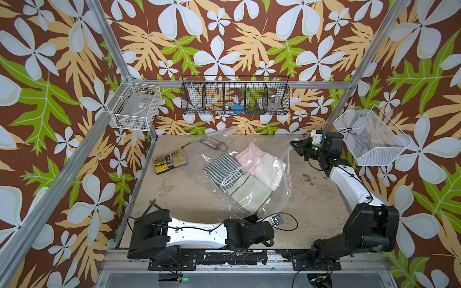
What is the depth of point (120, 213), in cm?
88.9
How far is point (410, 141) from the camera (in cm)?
64.2
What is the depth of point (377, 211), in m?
0.460
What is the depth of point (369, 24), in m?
0.759
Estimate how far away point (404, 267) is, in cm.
67.7
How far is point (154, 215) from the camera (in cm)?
45.1
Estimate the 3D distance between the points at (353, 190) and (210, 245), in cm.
44.1
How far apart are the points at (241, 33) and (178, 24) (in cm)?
27.5
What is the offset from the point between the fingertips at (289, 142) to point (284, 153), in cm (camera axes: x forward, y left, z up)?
-2.4, 3.2, -5.1
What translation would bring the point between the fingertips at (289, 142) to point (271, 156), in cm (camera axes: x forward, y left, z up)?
7.6, 7.0, -6.7
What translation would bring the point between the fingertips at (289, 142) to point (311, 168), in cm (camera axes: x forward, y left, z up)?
-11.7, -4.8, -11.7
